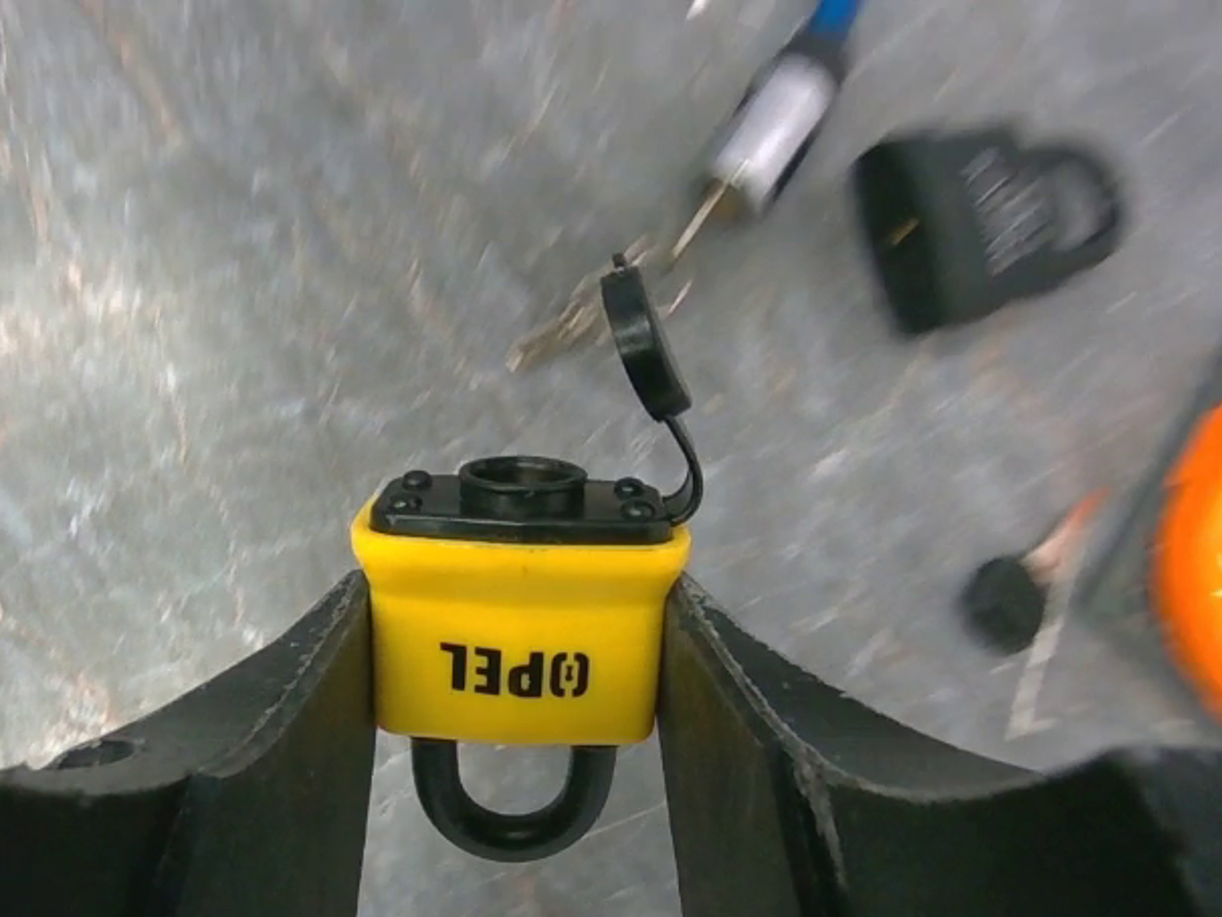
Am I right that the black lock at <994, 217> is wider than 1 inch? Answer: yes
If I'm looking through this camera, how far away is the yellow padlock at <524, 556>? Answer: 4.8 inches
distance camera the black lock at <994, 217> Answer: 9.5 inches
